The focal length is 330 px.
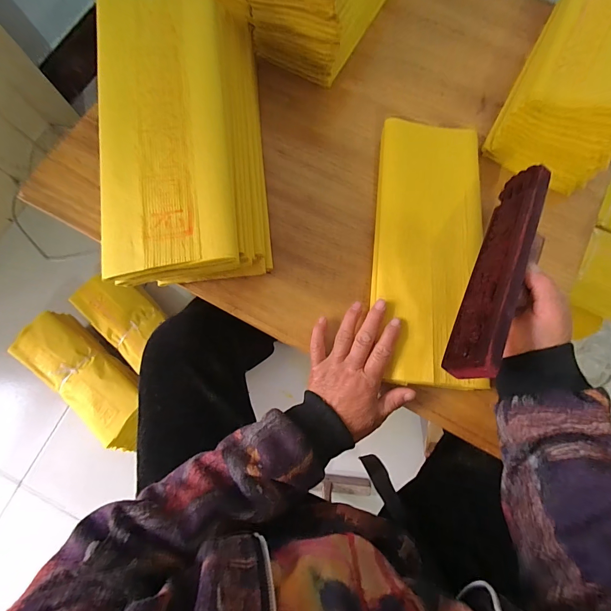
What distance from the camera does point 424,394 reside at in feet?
1.189

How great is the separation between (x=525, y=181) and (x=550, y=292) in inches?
5.35

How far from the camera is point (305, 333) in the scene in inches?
15.16

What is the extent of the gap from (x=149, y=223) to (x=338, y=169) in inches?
9.92

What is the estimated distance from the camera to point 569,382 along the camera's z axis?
0.933 ft

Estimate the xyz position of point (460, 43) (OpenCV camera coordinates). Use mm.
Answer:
(226, -382, 471)

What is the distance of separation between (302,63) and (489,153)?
0.922 feet

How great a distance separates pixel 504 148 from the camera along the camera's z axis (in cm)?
41.9

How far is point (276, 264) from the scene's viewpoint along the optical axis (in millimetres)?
399

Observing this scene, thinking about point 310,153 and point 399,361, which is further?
point 310,153

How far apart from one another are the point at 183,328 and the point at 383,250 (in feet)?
0.870

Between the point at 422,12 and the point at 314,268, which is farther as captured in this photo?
the point at 422,12

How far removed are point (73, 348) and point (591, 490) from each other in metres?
0.855

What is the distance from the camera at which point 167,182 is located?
303mm

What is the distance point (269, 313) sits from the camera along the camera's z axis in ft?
1.281

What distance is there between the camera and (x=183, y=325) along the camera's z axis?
42.3cm

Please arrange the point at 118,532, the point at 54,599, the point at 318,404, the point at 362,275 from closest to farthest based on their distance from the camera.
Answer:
the point at 54,599, the point at 118,532, the point at 318,404, the point at 362,275

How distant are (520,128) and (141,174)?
433mm

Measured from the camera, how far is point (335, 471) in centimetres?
75.6

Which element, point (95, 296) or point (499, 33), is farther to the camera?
point (95, 296)

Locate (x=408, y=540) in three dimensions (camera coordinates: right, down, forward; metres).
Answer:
(0.100, 0.229, 0.320)

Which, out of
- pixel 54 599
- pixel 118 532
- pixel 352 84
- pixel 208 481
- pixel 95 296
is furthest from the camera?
pixel 95 296

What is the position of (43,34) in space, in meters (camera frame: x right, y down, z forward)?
(-0.690, -0.713, 0.878)
